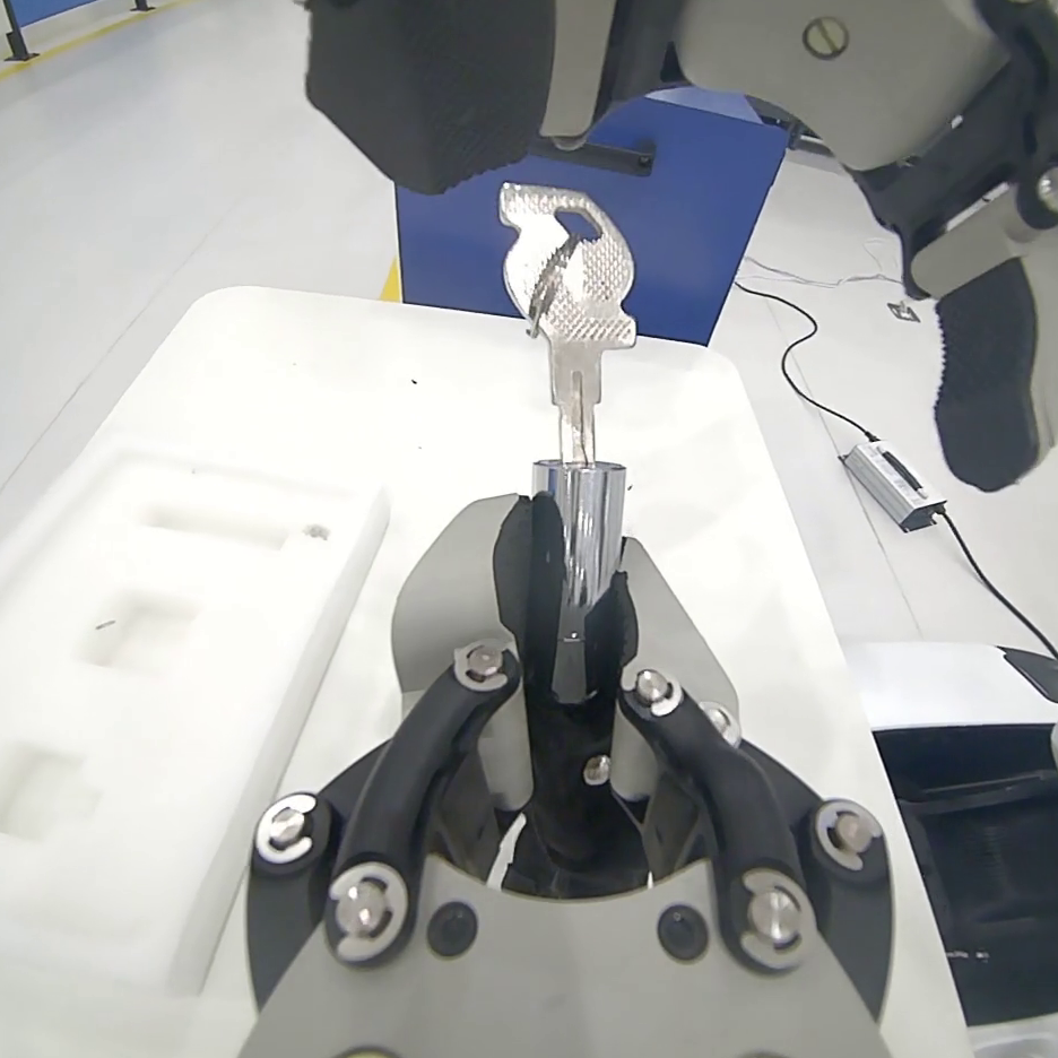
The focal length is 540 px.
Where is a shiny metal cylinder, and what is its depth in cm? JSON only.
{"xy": [584, 492], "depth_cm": 10.2}
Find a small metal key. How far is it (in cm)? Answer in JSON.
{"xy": [564, 280], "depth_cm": 10.2}
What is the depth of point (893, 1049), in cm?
26.0
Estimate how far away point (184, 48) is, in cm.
293.0
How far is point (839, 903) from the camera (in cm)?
6.4
